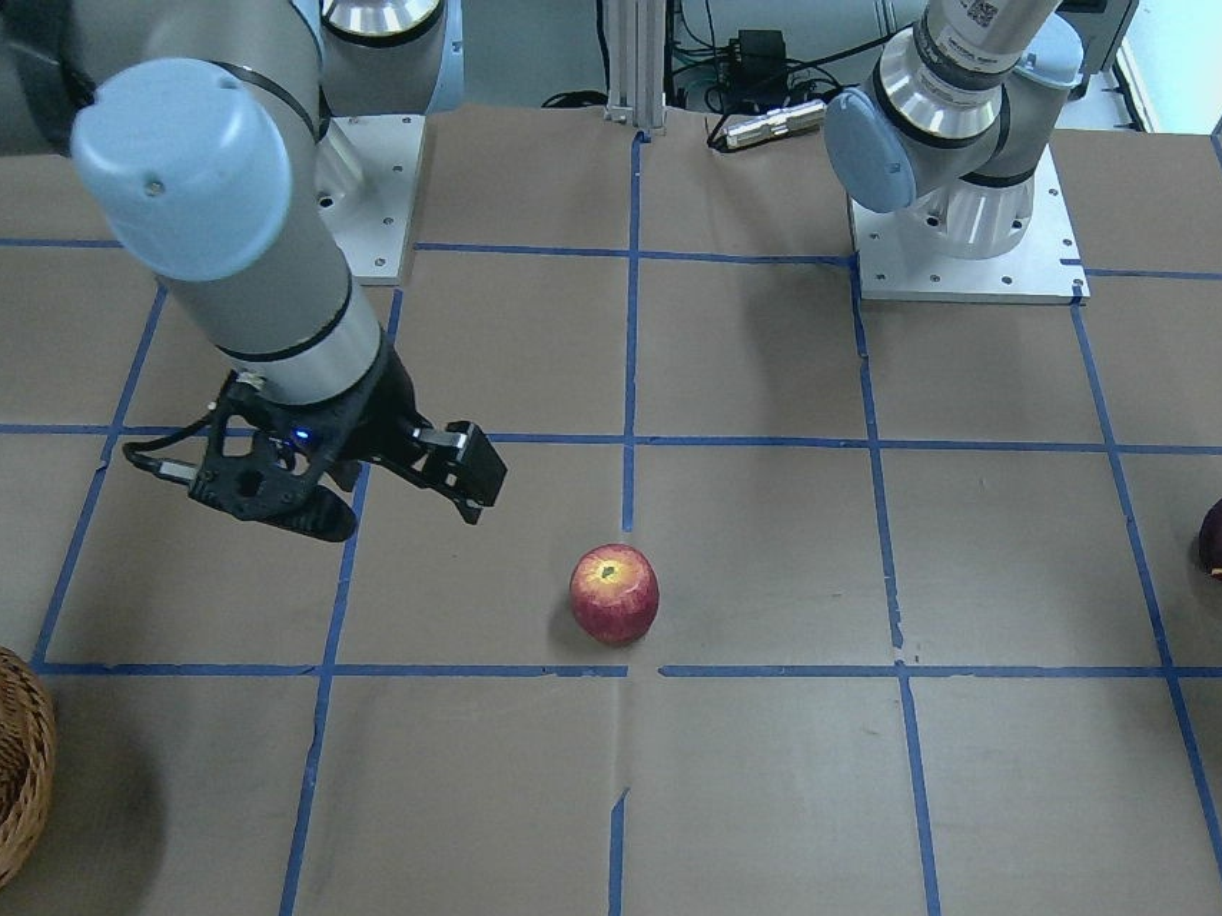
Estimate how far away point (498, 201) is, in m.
1.12
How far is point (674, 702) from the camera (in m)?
0.84
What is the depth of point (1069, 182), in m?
1.18
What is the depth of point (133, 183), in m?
0.38
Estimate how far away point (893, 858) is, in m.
0.79
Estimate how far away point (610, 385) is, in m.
1.00
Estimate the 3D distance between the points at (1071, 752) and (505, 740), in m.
0.47
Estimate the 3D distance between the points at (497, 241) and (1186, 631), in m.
0.80
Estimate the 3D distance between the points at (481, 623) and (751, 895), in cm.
32.2
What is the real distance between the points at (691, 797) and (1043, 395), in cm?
54.9
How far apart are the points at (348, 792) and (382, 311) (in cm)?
50.3
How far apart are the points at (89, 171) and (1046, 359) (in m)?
0.89
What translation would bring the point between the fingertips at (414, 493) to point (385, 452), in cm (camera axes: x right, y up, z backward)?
0.9, 2.1, 9.0
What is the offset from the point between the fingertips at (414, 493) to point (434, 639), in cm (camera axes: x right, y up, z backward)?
-3.5, -12.0, -17.9
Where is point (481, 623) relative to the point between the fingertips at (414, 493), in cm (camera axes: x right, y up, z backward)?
0.3, -10.8, -19.0
